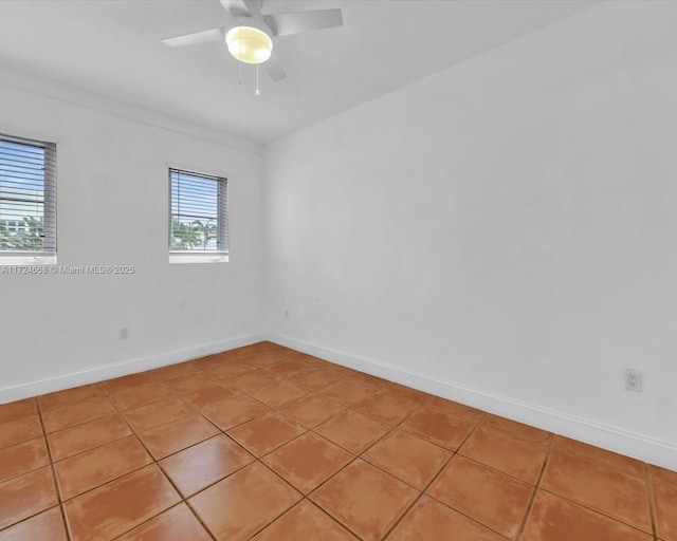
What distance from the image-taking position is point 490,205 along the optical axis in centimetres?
238

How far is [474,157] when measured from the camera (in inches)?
96.2

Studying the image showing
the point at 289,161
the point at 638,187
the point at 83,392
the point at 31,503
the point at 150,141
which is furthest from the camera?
the point at 289,161

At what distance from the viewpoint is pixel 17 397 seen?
2598 millimetres

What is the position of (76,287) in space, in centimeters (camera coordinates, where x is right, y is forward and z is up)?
(-241, 290, -16)

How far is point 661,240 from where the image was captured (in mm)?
1785

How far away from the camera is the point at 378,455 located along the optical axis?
1905 millimetres

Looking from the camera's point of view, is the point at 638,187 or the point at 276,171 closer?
the point at 638,187

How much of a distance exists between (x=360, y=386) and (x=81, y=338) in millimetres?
2621

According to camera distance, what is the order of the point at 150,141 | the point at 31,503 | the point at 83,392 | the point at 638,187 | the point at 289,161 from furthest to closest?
the point at 289,161 > the point at 150,141 > the point at 83,392 > the point at 638,187 > the point at 31,503

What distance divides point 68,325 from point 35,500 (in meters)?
1.75

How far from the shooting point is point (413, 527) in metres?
1.40

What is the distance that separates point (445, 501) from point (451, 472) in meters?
0.22

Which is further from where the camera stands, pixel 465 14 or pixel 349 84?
pixel 349 84

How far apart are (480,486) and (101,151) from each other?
3986 millimetres

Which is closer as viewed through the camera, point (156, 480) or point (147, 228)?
point (156, 480)

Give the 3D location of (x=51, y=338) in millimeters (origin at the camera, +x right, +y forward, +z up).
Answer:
(-2522, 2770, -599)

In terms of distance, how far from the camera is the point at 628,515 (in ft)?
4.83

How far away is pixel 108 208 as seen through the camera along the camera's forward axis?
3.06 m

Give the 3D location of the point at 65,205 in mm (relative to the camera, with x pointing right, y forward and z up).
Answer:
(-2442, 2816, 581)

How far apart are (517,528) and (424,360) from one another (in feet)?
4.70

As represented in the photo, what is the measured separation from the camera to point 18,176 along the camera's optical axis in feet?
8.76

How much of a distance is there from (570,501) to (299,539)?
1325 mm
